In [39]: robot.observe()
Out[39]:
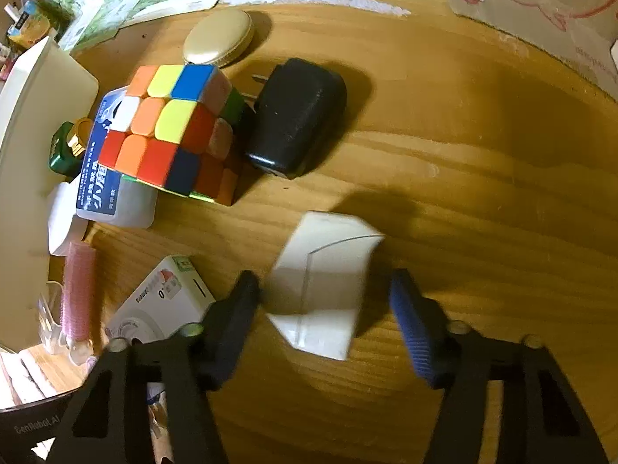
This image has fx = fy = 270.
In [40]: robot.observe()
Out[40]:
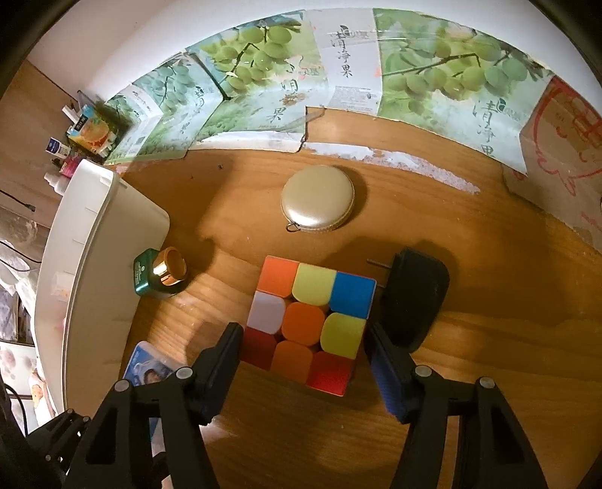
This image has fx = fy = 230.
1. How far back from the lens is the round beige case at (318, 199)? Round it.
16 cm
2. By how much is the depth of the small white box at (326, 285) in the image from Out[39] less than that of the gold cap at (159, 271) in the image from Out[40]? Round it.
6 cm
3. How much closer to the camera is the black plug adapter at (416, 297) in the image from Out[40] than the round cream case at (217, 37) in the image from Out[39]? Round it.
3 cm
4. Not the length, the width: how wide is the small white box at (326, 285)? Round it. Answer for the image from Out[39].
4 cm
